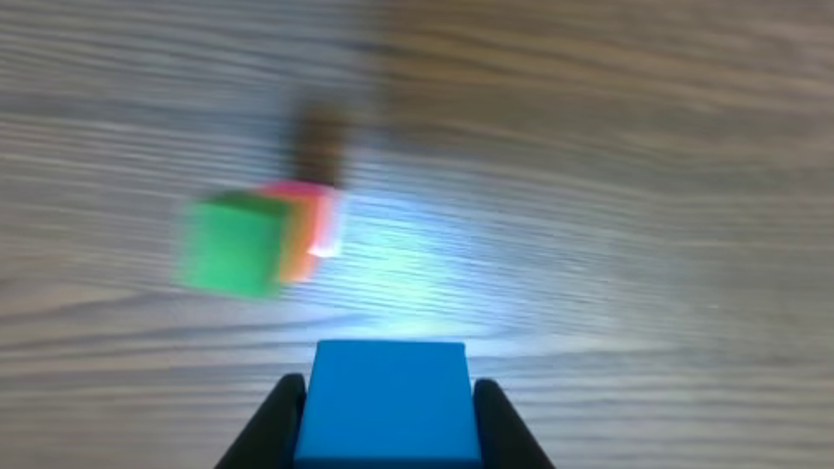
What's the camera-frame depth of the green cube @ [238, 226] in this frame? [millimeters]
159 mm
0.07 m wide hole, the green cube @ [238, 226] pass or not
yes
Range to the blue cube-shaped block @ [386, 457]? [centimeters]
7.3 cm
